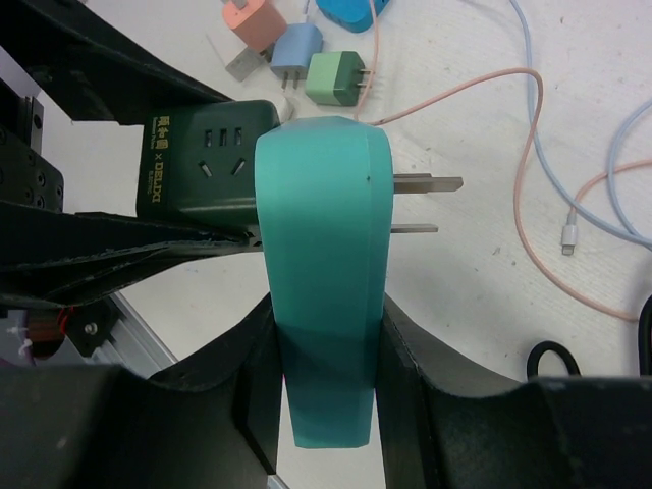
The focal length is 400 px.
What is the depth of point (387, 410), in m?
0.11
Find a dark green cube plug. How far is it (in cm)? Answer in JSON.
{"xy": [196, 178], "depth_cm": 16.0}
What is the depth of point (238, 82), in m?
0.43
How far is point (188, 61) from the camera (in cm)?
46.0
